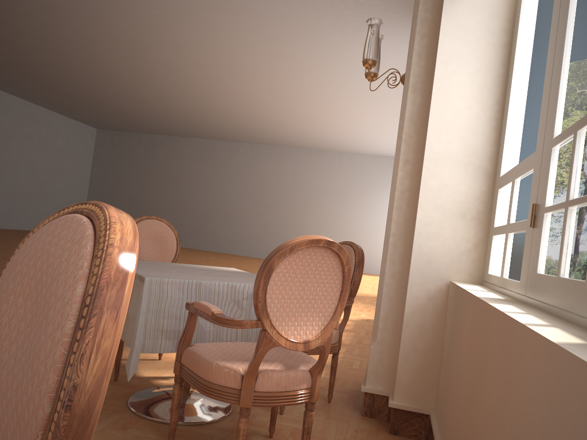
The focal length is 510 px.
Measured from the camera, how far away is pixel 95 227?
0.71 m

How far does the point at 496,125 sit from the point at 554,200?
3.67ft

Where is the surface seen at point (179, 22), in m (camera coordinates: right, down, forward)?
(-1.78, -3.19, 7.93)

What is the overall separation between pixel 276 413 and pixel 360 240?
15.0 metres

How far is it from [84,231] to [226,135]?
16.8 metres

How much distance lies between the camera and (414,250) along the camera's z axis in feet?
8.37

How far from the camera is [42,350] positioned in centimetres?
64

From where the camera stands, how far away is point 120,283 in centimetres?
64

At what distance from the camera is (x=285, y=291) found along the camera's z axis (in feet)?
5.77

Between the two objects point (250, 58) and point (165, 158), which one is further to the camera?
point (165, 158)

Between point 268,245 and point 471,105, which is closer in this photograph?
point 471,105

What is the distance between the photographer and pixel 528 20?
2215 mm

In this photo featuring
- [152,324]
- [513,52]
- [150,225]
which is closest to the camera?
[152,324]

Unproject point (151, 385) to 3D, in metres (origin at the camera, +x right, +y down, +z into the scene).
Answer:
(-0.78, 0.88, 2.79)

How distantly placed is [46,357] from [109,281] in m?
0.12

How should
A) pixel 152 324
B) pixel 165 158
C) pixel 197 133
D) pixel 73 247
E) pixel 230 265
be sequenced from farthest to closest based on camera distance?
pixel 165 158 → pixel 197 133 → pixel 230 265 → pixel 152 324 → pixel 73 247

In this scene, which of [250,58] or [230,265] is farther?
[230,265]

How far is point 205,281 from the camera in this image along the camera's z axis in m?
2.18

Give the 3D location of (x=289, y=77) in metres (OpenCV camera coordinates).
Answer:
(-0.07, -2.92, 9.99)

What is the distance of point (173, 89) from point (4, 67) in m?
4.08

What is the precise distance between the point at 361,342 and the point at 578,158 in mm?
3745

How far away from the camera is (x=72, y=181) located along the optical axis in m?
18.3

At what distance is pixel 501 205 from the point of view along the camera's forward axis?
7.53 feet
